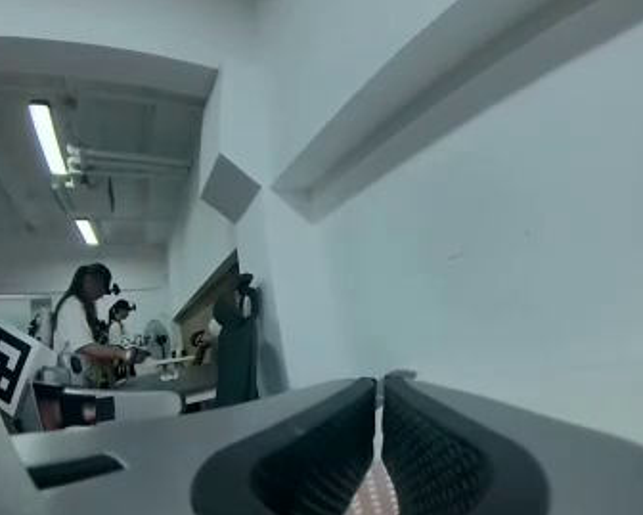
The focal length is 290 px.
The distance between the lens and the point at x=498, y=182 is 50.8 cm.
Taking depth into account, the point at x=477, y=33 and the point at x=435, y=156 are 30.1 cm apart.
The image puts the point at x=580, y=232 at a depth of 37.9 cm.
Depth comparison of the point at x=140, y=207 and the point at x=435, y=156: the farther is the point at x=140, y=207.
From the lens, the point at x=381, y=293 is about 84.1 cm away.
